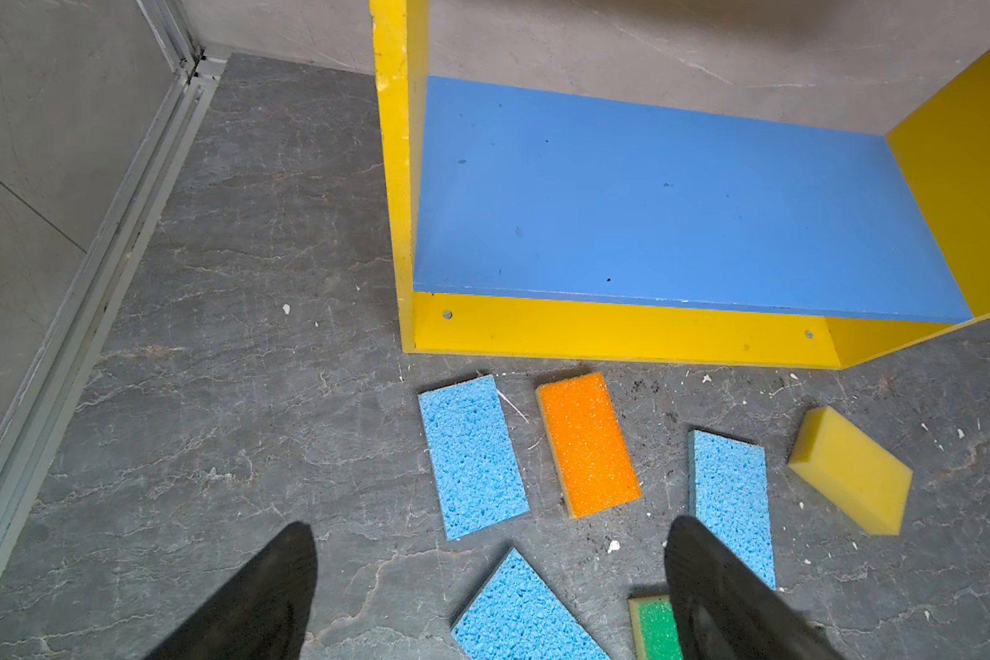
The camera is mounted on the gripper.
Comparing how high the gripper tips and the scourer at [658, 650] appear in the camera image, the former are higher.
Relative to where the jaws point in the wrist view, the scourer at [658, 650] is 11.8 in down.
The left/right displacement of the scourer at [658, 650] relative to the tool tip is 5.4 in to the right.
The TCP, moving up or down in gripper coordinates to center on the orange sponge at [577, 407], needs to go 7.2 in down.
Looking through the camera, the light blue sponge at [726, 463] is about 16.7 in away.
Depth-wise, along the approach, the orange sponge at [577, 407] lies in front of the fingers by 10.5 in.
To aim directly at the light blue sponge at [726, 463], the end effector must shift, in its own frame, down.
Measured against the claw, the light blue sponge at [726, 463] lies right.
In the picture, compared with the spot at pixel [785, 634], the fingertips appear higher.
